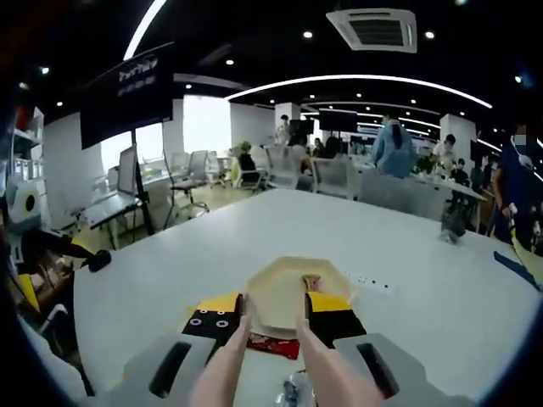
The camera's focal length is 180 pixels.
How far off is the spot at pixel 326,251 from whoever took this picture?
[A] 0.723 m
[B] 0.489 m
[B] 0.489 m
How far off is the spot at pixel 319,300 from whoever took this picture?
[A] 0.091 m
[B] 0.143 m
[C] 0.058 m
[A] 0.091 m
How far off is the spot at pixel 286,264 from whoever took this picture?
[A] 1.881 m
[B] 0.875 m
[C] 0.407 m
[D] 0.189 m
[C] 0.407 m
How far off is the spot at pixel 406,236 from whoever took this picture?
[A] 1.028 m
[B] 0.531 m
[B] 0.531 m
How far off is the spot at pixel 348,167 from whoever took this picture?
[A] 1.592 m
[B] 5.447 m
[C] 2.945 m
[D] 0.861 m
[A] 1.592 m
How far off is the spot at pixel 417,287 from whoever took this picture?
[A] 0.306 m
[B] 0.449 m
[A] 0.306 m
